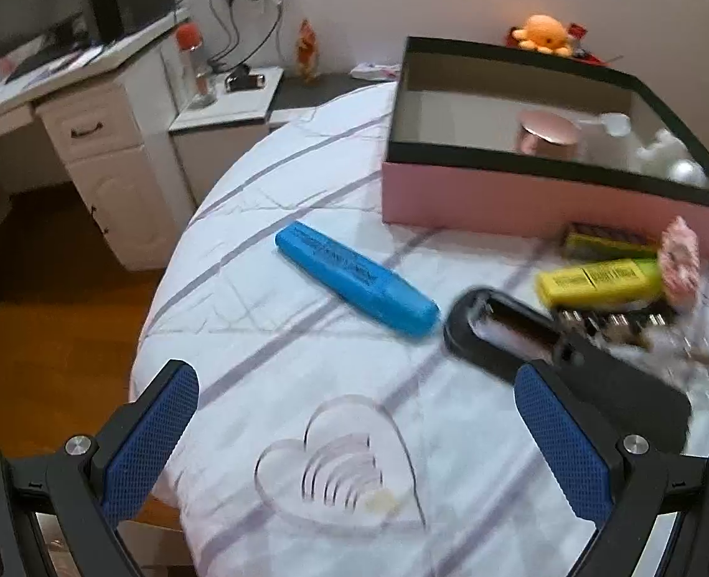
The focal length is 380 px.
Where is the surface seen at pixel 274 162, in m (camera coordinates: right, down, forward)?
(-0.064, -0.099, 0.290)

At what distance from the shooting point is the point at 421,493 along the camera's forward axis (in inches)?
5.50

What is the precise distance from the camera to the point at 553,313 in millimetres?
189

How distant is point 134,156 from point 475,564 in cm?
104.5

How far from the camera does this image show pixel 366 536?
5.09 inches

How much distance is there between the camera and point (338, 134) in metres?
0.314

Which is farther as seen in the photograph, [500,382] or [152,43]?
[152,43]

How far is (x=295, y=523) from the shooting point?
0.133 m

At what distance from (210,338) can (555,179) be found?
21.4cm

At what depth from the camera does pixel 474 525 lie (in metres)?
0.129

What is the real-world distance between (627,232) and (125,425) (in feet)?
0.916

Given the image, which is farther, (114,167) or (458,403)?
(114,167)

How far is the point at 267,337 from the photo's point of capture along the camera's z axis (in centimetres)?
19.0

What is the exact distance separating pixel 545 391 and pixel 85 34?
143.6cm

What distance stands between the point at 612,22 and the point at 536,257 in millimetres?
1510

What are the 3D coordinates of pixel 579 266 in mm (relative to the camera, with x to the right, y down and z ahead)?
(142, -11, 213)

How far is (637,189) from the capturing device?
18.8cm

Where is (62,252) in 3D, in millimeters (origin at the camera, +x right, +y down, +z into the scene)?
(-1243, -120, 1285)

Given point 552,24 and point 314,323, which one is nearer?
point 314,323

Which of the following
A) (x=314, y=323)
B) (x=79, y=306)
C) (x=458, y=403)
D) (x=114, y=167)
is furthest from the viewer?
(x=79, y=306)

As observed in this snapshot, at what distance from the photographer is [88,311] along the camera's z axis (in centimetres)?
109.9

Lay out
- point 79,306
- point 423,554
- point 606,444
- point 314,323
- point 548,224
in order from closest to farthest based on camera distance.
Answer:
point 606,444 → point 423,554 → point 314,323 → point 548,224 → point 79,306

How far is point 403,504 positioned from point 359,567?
32 mm
